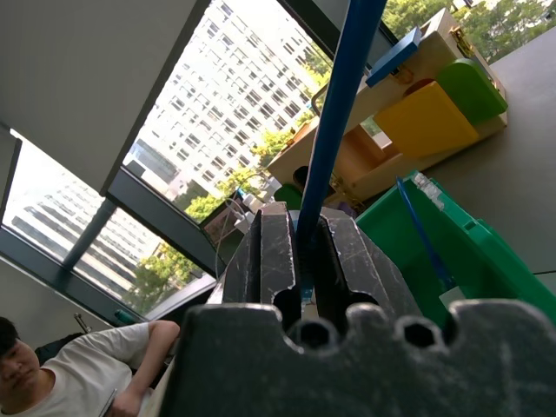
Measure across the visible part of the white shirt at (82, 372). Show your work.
Physical size ≈ 21.1 cm
Edge pixels: (61, 351), (109, 398)
Size in the image = √((109 − 61)² + (398 − 351)²) = 67 px
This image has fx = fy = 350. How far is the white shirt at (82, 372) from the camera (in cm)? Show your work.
Distance from the camera = focal length × physical size / size in the image = 350 × 21.1 / 67 = 110.2 cm
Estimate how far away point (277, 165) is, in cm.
51.4
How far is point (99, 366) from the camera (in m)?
1.06
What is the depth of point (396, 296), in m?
0.07
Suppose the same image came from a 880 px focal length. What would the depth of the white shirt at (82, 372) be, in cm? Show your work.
Distance from the camera = focal length × physical size / size in the image = 880 × 21.1 / 67 = 277.1 cm
